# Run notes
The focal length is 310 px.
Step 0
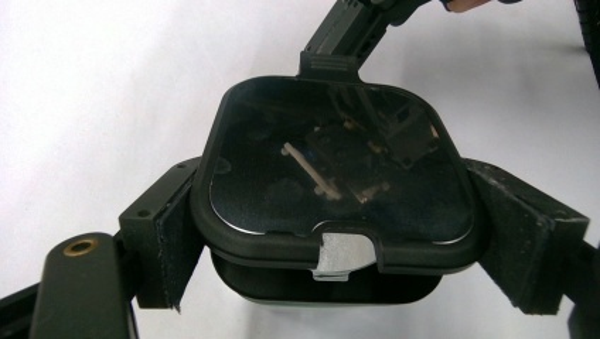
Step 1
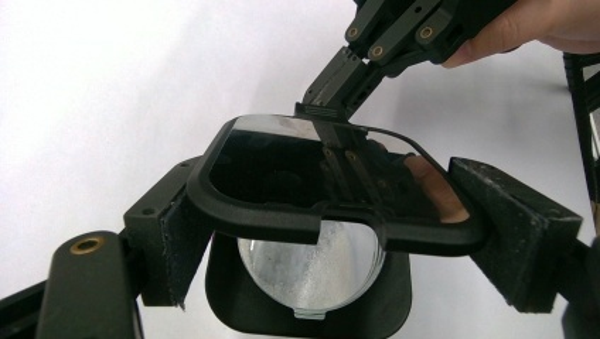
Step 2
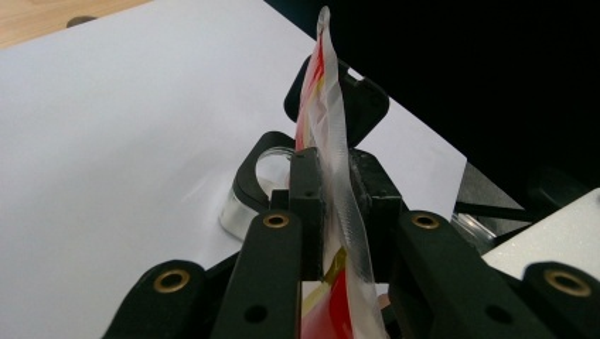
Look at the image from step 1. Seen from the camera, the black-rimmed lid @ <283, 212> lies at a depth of 2.7in.
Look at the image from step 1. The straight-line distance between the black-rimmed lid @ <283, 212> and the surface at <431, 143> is 8.0in.
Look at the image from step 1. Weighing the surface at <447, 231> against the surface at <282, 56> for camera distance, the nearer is the surface at <447, 231>.
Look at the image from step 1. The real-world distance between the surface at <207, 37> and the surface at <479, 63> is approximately 9.7in.
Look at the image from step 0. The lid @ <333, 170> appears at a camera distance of 3.2in.
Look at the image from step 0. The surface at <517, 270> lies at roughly 2.8in from the camera.
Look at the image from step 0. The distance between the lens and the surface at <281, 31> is 9.9in.
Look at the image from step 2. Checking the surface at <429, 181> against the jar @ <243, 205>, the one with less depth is the jar @ <243, 205>.
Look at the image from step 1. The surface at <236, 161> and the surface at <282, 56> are 8.0in apart.
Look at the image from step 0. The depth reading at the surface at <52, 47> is 9.1in.
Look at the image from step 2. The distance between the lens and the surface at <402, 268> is 2.9in.
